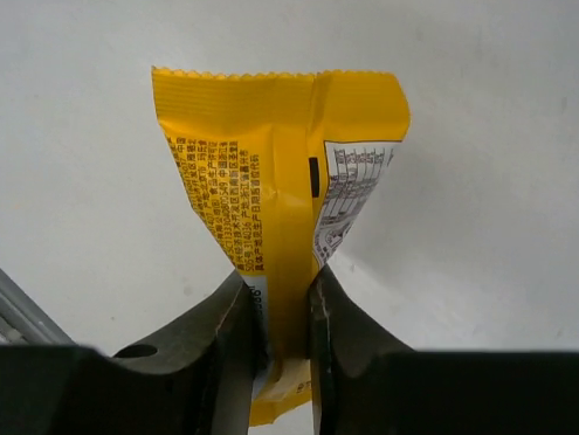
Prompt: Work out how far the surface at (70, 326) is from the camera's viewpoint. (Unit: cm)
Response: 34.8 cm

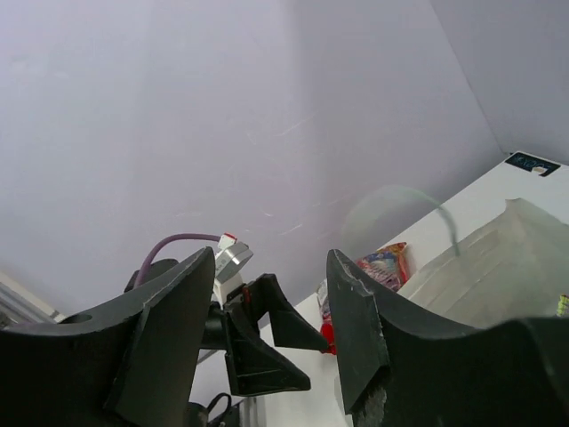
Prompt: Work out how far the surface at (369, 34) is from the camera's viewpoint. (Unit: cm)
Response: 65.5 cm

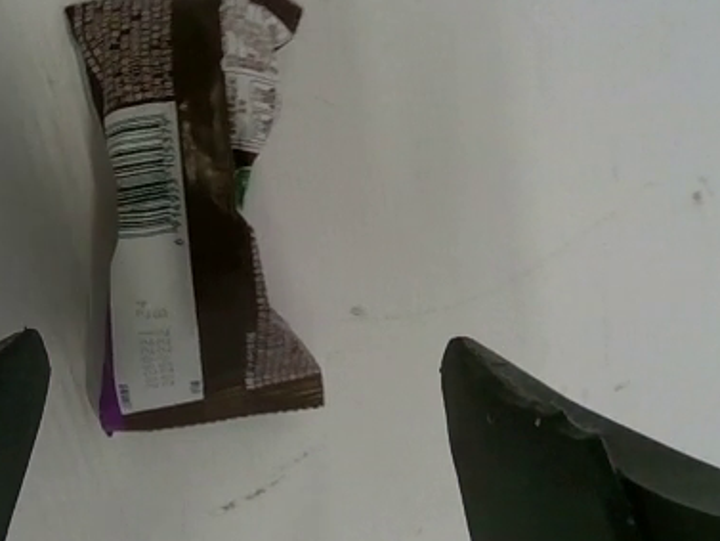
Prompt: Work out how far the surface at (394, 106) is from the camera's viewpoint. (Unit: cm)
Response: 23.5 cm

